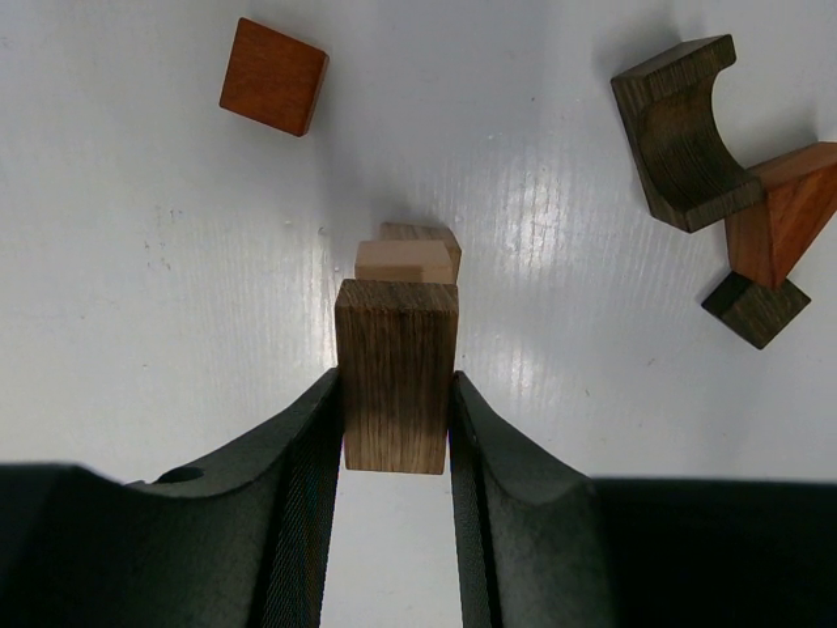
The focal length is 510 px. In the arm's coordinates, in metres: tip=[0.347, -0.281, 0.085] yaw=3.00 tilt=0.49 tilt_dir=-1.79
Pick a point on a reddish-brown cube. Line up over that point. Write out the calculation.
Reddish-brown cube: pixel (271, 77)
Where the gripper would land: (396, 378)
Gap right in the picture ≈ -0.042 m
Gap up in the picture ≈ 0.082 m
Picture right, in the arm's axes = (cos(yaw), sin(yaw)) = (cos(3.00), sin(3.00)) = (-0.990, 0.141)
Picture up, in the arm's axes = (-sin(yaw), cos(yaw)) = (-0.141, -0.990)
Move = gap right · picture right + gap up · picture up = -0.042 · (-0.990, 0.141) + 0.082 · (-0.141, -0.990) = (0.030, -0.087) m
New position = tip + move = (0.347, -0.281) + (0.030, -0.087) = (0.377, -0.368) m
Length of the move = √(0.030² + (-0.087)²) = 0.092 m
Lined up before the move (within 0.02 m)? 0.092 ≥ 0.02, so no
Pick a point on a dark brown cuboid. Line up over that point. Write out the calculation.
Dark brown cuboid: pixel (396, 353)
Where the gripper would land: (396, 378)
Gap right in the picture ≈ 0.001 m
Gap up in the picture ≈ 0.017 m
Picture right, in the arm's axes = (cos(yaw), sin(yaw)) = (cos(3.00), sin(3.00)) = (-0.990, 0.141)
Picture up, in the arm's axes = (-sin(yaw), cos(yaw)) = (-0.141, -0.990)
Move = gap right · picture right + gap up · picture up = 0.001 · (-0.990, 0.141) + 0.017 · (-0.141, -0.990) = (-0.003, -0.017) m
New position = tip + move = (0.347, -0.281) + (-0.003, -0.017) = (0.344, -0.298) m
Length of the move = √((-0.003)² + (-0.017)²) = 0.017 m
Lined up before the move (within 0.02 m)? 0.017 < 0.02, so yes
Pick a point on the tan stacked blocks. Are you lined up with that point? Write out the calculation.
Tan stacked blocks: pixel (408, 258)
Where the gripper would land: (396, 378)
Gap right in the picture ≈ 0.004 m
Gap up in the picture ≈ 0.030 m
Picture right, in the arm's axes = (cos(yaw), sin(yaw)) = (cos(3.00), sin(3.00)) = (-0.990, 0.141)
Picture up, in the arm's axes = (-sin(yaw), cos(yaw)) = (-0.141, -0.990)
Move = gap right · picture right + gap up · picture up = 0.004 · (-0.990, 0.141) + 0.030 · (-0.141, -0.990) = (-0.008, -0.029) m
New position = tip + move = (0.347, -0.281) + (-0.008, -0.029) = (0.339, -0.310) m
Length of the move = √((-0.008)² + (-0.029)²) = 0.030 m
Lined up (within 0.02 m)? 0.030 ≥ 0.02, so no
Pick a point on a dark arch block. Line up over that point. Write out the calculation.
Dark arch block: pixel (682, 131)
Where the gripper would land: (396, 378)
Gap right in the picture ≈ 0.107 m
Gap up in the picture ≈ 0.067 m
Picture right, in the arm's axes = (cos(yaw), sin(yaw)) = (cos(3.00), sin(3.00)) = (-0.990, 0.141)
Picture up, in the arm's axes = (-sin(yaw), cos(yaw)) = (-0.141, -0.990)
Move = gap right · picture right + gap up · picture up = 0.107 · (-0.990, 0.141) + 0.067 · (-0.141, -0.990) = (-0.115, -0.051) m
New position = tip + move = (0.347, -0.281) + (-0.115, -0.051) = (0.232, -0.332) m
Length of the move = √((-0.115)² + (-0.051)²) = 0.126 m
Lined up before the move (within 0.02 m)? 0.126 ≥ 0.02, so no
